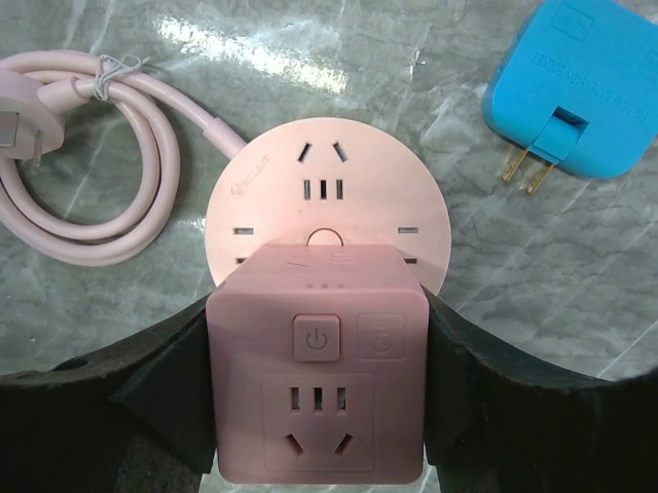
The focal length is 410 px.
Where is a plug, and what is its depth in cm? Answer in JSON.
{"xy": [35, 107], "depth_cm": 15.9}
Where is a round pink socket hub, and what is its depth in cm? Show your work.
Position in the image: (319, 180)
Edge pixels: (211, 198), (446, 207)
Span in the image = sqrt((446 - 211)^2 + (207 - 198)^2) = 235 px
Physical span: about 9.2 cm
Depth = focal length * physical span / span in the image = 410 * 9.2 / 235 = 16.1 cm
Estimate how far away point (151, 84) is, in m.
0.166
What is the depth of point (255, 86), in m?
0.175
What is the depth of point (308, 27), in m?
0.168
